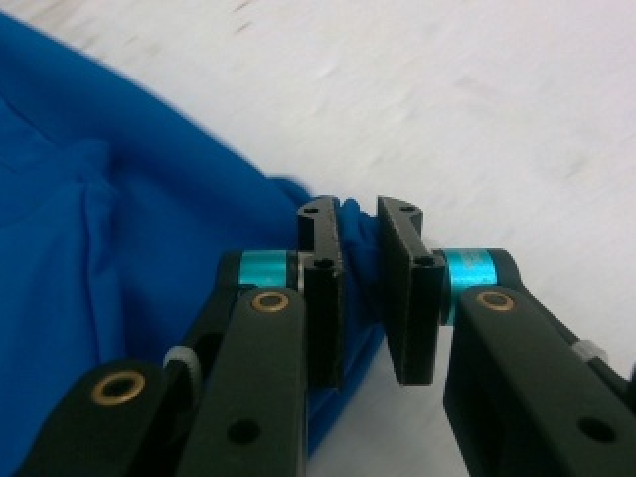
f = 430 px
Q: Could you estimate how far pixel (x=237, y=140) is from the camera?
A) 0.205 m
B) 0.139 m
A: B
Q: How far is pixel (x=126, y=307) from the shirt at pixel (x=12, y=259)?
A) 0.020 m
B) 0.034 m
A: B
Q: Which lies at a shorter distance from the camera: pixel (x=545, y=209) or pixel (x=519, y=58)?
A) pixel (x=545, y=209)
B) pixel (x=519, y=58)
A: A
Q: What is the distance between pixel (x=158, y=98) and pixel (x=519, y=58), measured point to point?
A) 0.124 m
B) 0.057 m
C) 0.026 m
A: A
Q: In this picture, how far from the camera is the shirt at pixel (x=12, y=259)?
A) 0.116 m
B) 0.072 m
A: A
